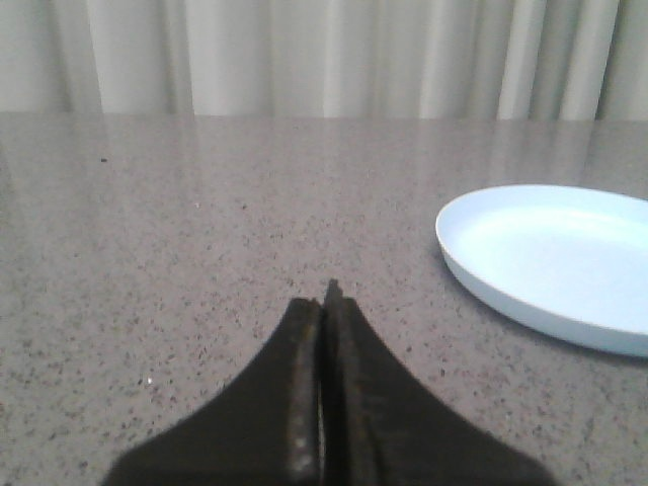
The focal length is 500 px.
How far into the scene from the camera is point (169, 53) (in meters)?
0.677

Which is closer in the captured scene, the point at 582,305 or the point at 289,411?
the point at 289,411

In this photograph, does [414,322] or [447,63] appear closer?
[414,322]

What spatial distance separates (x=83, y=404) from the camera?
0.205 m

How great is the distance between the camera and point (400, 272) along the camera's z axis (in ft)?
0.995

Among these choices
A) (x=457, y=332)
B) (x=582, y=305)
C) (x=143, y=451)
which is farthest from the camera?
(x=582, y=305)

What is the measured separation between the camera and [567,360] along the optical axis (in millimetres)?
232

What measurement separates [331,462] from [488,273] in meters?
0.234

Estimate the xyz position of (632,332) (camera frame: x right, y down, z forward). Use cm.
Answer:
(13.3, 4.8, 21.7)

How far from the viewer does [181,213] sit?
1.257 ft

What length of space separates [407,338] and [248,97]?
0.515 meters

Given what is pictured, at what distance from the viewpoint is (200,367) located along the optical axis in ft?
0.741

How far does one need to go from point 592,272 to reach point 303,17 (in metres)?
0.487

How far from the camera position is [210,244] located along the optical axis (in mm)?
336

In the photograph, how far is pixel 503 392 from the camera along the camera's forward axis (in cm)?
21.3

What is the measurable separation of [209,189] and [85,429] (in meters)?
0.259

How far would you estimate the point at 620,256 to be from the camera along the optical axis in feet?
1.065

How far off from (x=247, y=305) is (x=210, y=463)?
0.708 feet

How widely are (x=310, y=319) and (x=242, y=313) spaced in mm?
165

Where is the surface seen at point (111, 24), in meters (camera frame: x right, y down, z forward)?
(-0.274, -0.252, 0.645)

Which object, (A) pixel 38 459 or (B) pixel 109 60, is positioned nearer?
(A) pixel 38 459

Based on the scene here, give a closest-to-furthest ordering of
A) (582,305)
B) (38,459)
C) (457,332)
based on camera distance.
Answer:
(38,459) → (457,332) → (582,305)

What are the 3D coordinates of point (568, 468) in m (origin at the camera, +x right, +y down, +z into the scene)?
(0.087, 0.089, 0.179)
